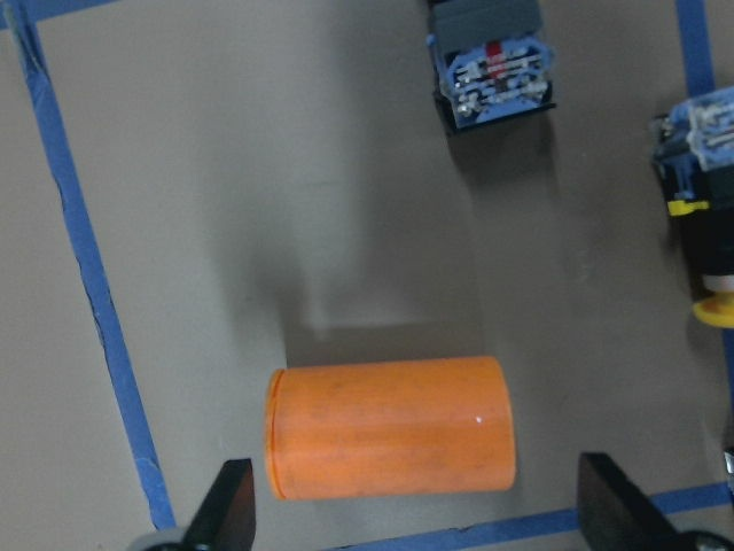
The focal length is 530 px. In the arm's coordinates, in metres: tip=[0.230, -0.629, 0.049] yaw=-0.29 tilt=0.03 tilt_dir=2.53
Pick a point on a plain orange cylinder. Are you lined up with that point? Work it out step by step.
Plain orange cylinder: pixel (391, 442)
Going straight down, the gripper lands at: (410, 455)
Gap right in the image ~ -0.006 m
Gap up in the image ~ 0.005 m
Image right, in the arm's axes = (cos(yaw), sin(yaw)) = (cos(-0.29), sin(-0.29)) = (0.958, -0.286)
Image up, in the arm's axes = (-sin(yaw), cos(yaw)) = (0.286, 0.958)
Move = gap right * image right + gap up * image up = -0.006 * (0.958, -0.286) + 0.005 * (0.286, 0.958) = (-0.004, 0.007) m
Target = tip + move = (0.230, -0.629) + (-0.004, 0.007) = (0.226, -0.622) m
Length of the move = sqrt((-0.004)**2 + 0.007**2) = 0.008 m
Lined up (within 0.02 m)? 0.008 < 0.02, so yes
